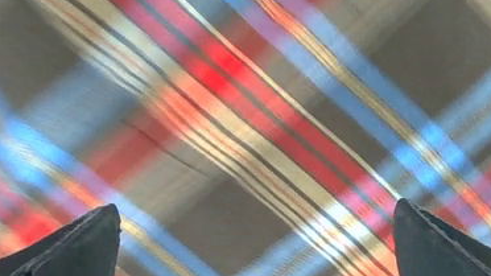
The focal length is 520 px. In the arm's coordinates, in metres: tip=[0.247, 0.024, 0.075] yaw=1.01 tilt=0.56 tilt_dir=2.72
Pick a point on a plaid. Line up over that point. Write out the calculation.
Plaid: pixel (265, 32)
Where the gripper would land: (270, 145)
Gap right in the image ≈ -0.002 m
Gap up in the image ≈ 0.046 m
Image right, in the arm's axes = (cos(yaw), sin(yaw)) = (cos(1.01), sin(1.01)) = (0.532, 0.847)
Image up, in the arm's axes = (-sin(yaw), cos(yaw)) = (-0.847, 0.532)
Move = gap right × image right + gap up × image up = -0.002 × (0.532, 0.847) + 0.046 × (-0.847, 0.532) = (-0.040, 0.023) m
New position = tip + move = (0.247, 0.024) + (-0.040, 0.023) = (0.207, 0.047) m
Length of the move = √((-0.040)² + 0.023²) = 0.046 m
Lined up before moving (within 0.02 m)? 0.046 ≥ 0.02, so no
